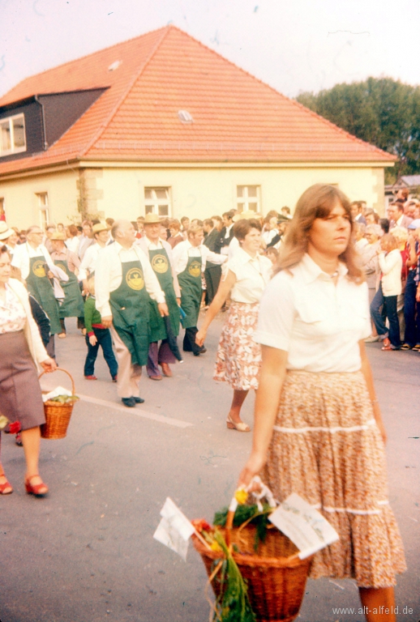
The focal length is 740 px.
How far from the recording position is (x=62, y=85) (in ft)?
101

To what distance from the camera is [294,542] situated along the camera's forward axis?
2.54 metres

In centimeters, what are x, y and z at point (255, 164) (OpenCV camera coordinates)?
(157, -500, 2517)

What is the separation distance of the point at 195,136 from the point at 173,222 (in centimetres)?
1080

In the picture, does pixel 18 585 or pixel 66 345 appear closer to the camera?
pixel 18 585

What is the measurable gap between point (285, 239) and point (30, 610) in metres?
2.26

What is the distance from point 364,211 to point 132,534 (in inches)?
428

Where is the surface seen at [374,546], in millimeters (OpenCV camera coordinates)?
(620, 889, 2779)

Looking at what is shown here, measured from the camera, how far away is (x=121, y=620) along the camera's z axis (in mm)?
3529

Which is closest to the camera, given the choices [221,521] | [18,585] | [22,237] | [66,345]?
[221,521]

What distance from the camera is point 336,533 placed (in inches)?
106

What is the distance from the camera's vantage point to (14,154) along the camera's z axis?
2862cm

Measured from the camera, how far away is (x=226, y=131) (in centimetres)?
2522

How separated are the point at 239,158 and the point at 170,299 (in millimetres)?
15870

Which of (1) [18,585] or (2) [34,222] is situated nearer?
(1) [18,585]

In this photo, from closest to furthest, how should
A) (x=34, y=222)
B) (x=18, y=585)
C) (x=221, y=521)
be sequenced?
(x=221, y=521)
(x=18, y=585)
(x=34, y=222)

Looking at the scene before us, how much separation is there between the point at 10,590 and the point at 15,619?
0.30 metres

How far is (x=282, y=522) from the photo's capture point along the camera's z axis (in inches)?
103

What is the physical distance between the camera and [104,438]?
6.67 meters

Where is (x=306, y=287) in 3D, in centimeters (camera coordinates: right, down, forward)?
(38, -9, 291)

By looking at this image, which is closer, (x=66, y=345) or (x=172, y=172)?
(x=66, y=345)

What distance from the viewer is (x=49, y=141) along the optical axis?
86.9ft

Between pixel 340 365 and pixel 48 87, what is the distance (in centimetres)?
3153
